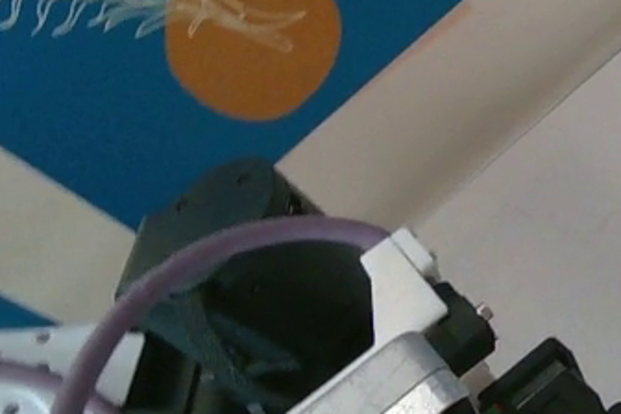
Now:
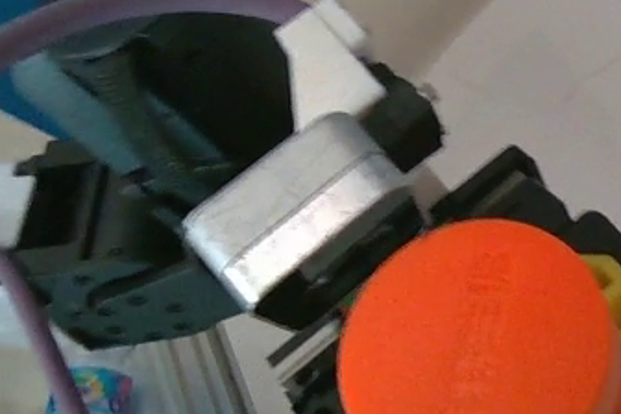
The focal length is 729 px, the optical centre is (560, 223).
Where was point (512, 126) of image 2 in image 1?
[542, 250]
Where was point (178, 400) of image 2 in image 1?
out of view
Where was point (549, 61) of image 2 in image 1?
[583, 192]
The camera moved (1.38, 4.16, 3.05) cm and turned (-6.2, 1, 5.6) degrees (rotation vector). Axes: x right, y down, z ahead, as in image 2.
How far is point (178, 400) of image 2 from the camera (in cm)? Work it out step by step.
Match in image 1: out of view, so can't triangulate
Depth ≈ 71.7 cm
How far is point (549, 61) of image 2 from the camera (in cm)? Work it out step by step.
Match in image 1: (583, 192)
Lens distortion: small
Corrected for the turn = (583, 192) rotated by (6.2, -1, -5.6) degrees = (563, 111)
Parallax in y = 111 − 61 = 50 px
Pixels from centre = 111 − 223 = -112 px
Depth = (focal length × move down − pixels from centre × move ahead) / parallax = (729 × 4.16 − (-112) × 3.05) / 50 = (3032.64 − (-341.6)) / 50 = 3374.24 / 50 = 67.5 cm
